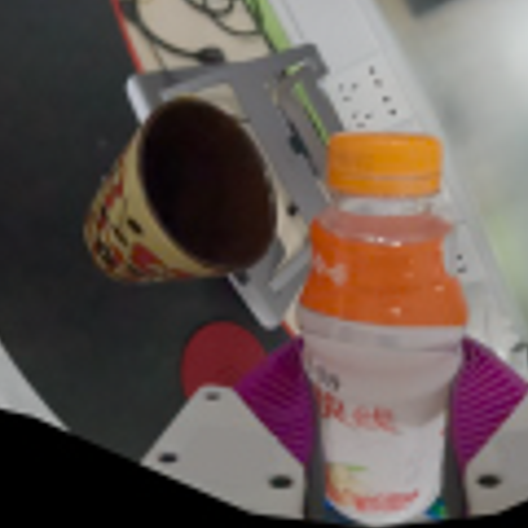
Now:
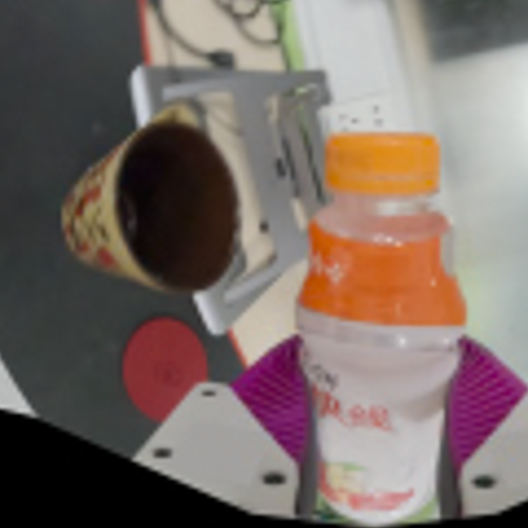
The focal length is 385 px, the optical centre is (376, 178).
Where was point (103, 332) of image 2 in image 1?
[154, 351]
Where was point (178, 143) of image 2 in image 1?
[192, 125]
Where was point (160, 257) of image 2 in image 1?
[198, 252]
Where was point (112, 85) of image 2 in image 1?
[108, 100]
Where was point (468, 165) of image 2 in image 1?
[475, 104]
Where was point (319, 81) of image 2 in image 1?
[310, 54]
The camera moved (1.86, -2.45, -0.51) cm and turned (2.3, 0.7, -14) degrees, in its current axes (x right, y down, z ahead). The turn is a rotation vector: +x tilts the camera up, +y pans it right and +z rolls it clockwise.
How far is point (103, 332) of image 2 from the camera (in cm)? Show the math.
Match in image 1: (154, 351)
Lens distortion: too large to triangulate
Estimated depth ≈ 19.5 cm
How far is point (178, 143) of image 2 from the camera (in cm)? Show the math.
Match in image 1: (192, 125)
Lens distortion: too large to triangulate
Estimated depth ≈ 19.5 cm
